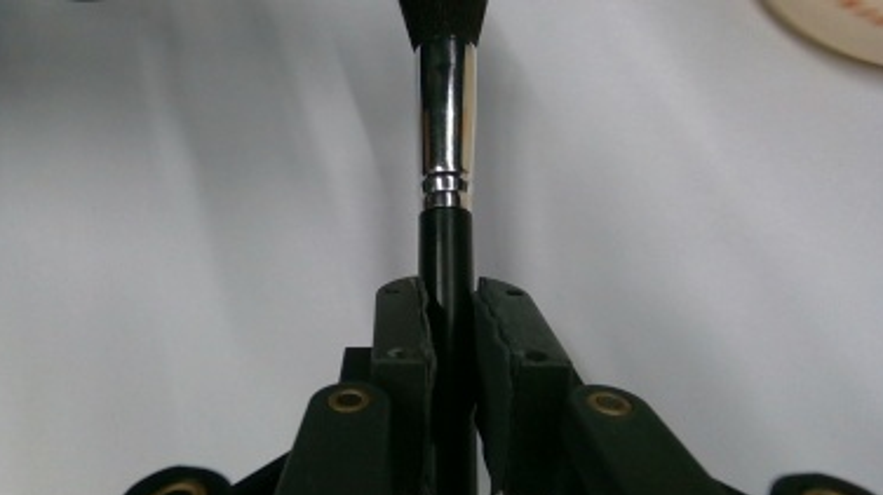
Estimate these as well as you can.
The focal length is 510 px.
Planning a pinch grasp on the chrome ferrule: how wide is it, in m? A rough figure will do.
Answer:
~0.01 metres
